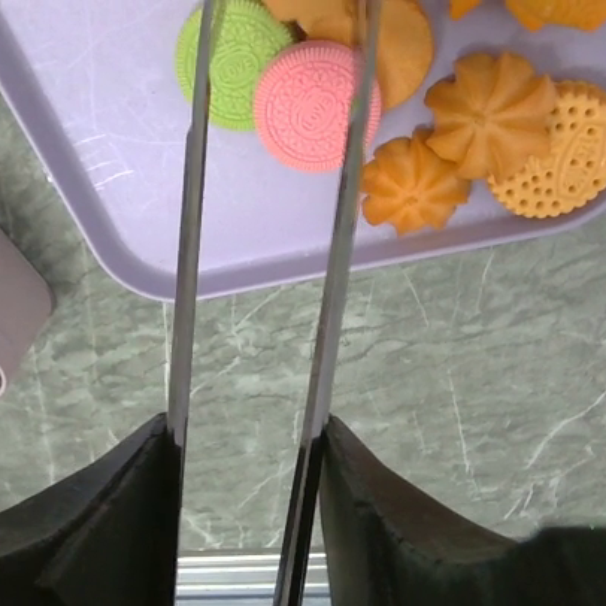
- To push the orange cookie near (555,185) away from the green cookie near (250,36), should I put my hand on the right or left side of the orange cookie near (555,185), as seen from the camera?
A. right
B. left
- B
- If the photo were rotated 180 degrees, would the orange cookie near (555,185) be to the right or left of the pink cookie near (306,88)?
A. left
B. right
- A
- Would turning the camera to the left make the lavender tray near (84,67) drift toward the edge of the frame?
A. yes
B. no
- B
